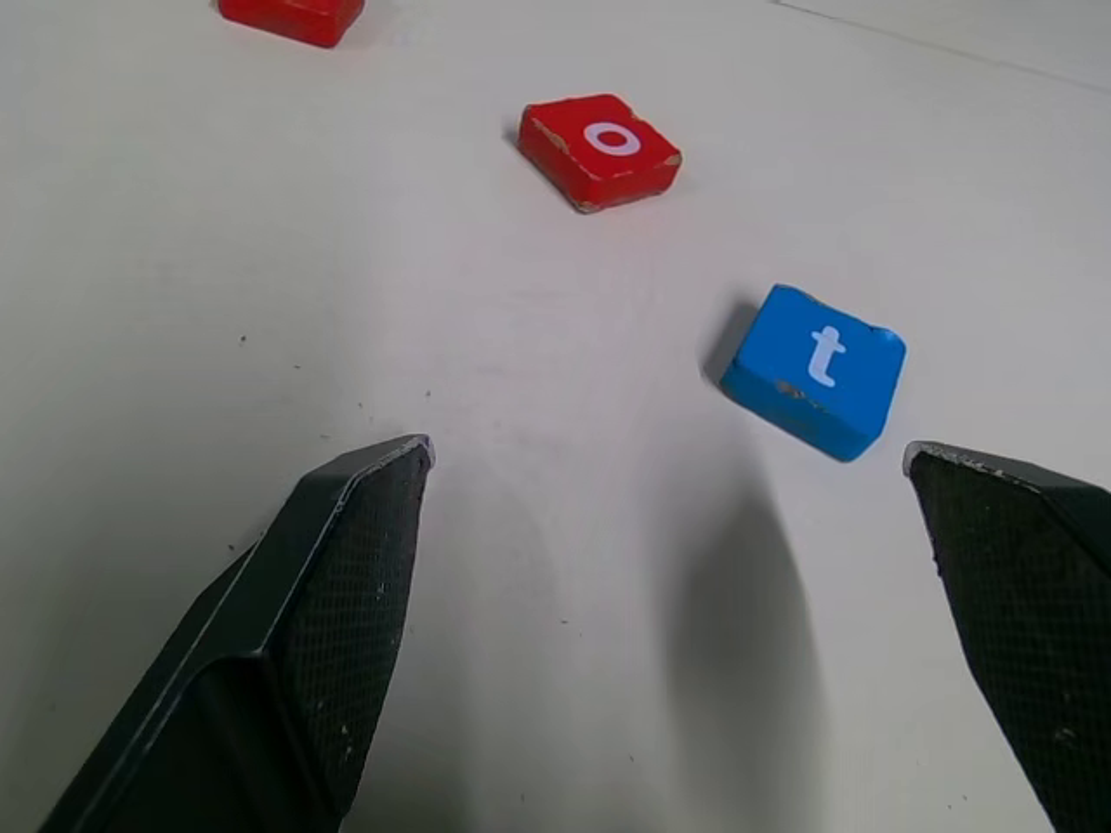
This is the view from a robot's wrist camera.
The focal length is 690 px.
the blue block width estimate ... 31 millimeters
